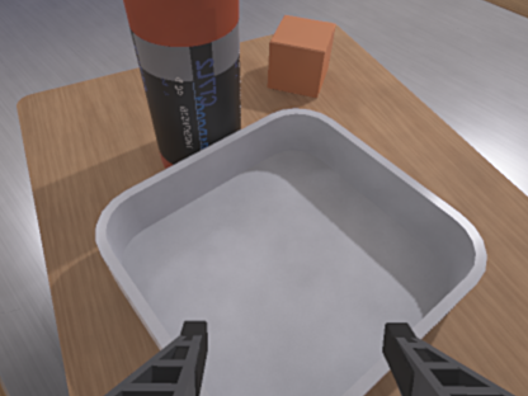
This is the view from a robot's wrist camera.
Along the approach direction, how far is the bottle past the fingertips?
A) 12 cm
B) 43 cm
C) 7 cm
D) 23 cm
A
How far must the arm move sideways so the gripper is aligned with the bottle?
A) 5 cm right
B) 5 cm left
B
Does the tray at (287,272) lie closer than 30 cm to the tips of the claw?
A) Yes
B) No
A
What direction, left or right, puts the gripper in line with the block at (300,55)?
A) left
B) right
B
